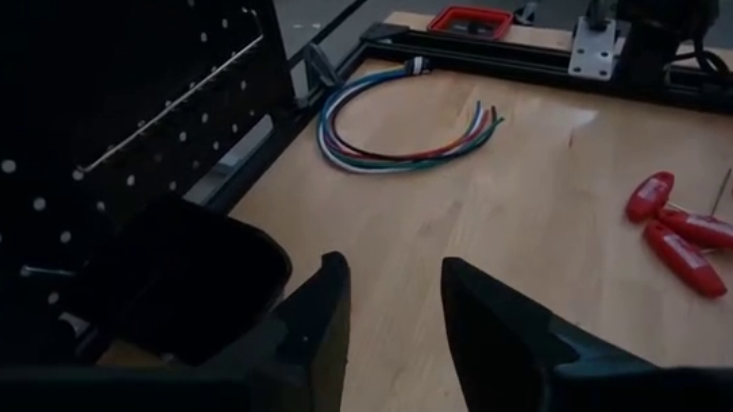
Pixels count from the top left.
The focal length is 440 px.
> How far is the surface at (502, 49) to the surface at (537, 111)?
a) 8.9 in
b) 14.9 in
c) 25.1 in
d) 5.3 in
d) 5.3 in
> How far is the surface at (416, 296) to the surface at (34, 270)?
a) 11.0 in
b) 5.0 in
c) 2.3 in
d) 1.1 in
a) 11.0 in
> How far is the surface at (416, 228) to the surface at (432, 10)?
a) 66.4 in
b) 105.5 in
b) 105.5 in
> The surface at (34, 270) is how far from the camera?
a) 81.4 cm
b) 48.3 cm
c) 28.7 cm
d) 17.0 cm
c) 28.7 cm
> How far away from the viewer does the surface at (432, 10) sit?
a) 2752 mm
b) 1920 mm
a) 2752 mm
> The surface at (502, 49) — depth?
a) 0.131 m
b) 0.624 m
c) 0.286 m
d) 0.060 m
b) 0.624 m
